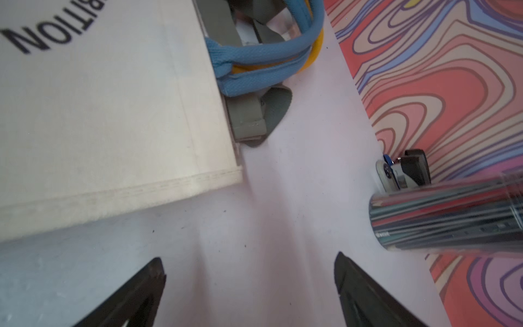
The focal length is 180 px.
**Question:** How big is the sideways gap from the hand to the pencil cup at 462,217, and which way?
**Answer:** 23.3 cm right

**Question:** Forward distance along the tool axis, fingertips to the pencil cup at 462,217?
**Answer:** about 9.7 cm

